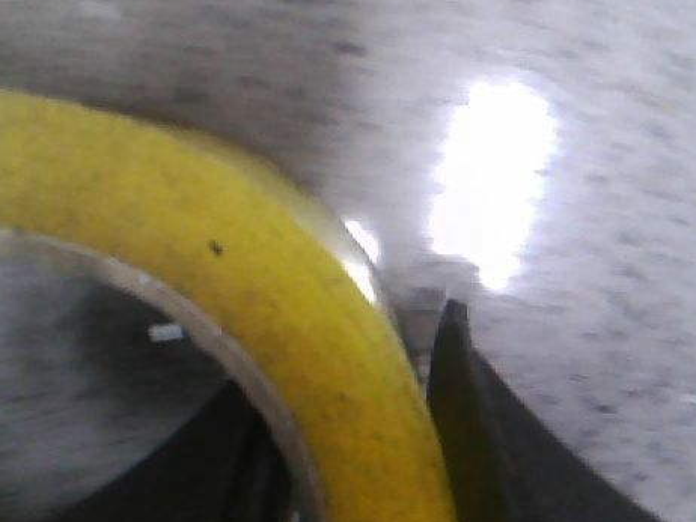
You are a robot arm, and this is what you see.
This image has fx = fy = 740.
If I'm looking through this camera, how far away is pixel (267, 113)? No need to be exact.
Approximately 5 inches.
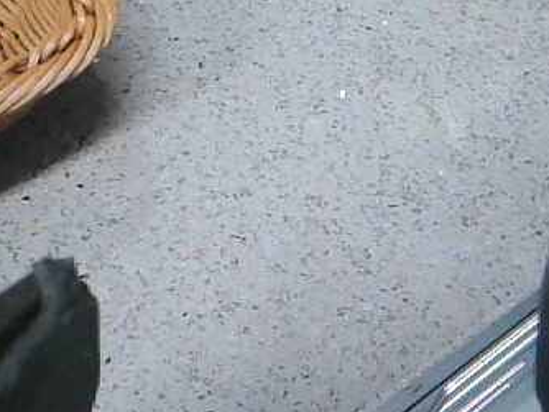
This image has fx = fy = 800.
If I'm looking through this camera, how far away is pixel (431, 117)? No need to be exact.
Approximately 13 inches.
